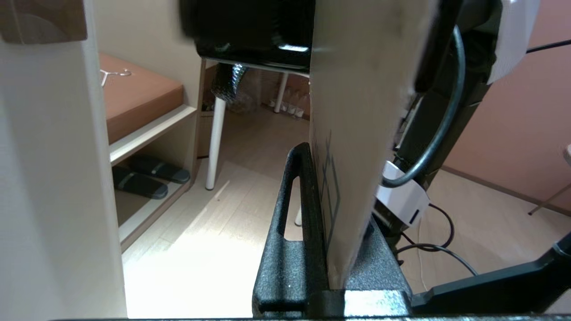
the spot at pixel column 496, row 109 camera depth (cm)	189
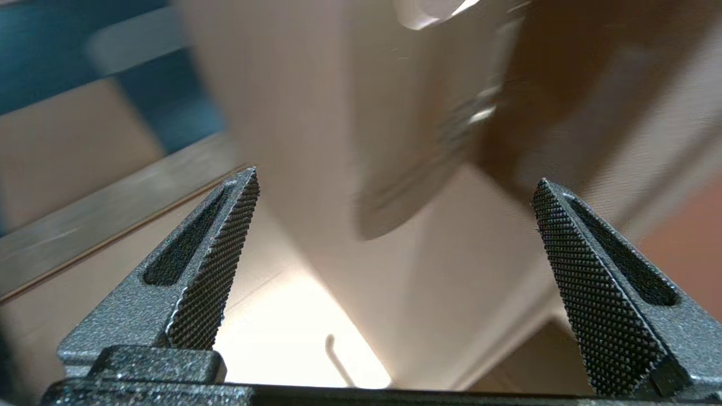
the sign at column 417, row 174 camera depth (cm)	31
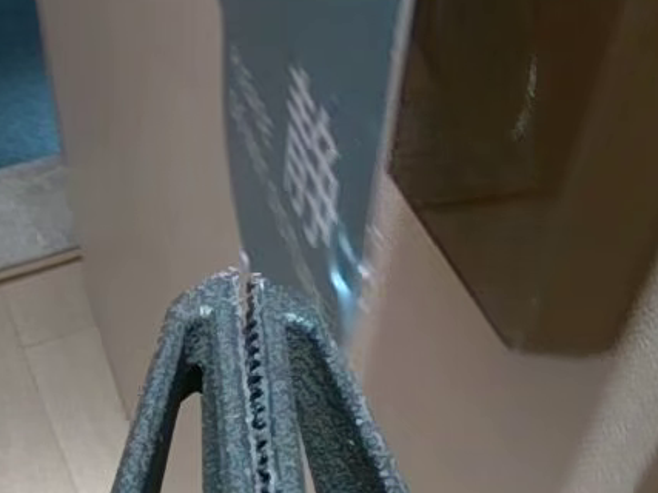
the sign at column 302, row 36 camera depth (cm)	16
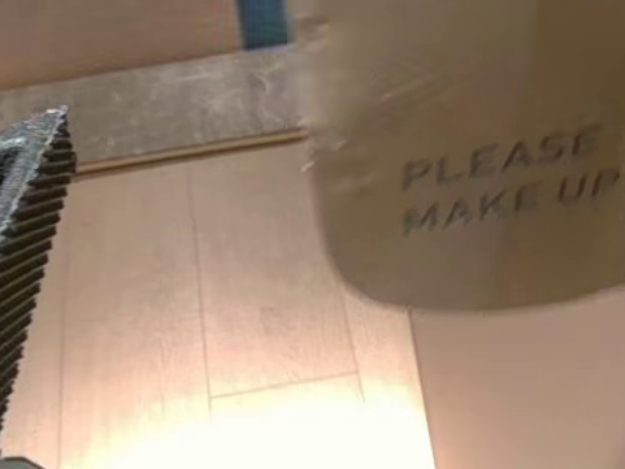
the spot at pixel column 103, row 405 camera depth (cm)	112
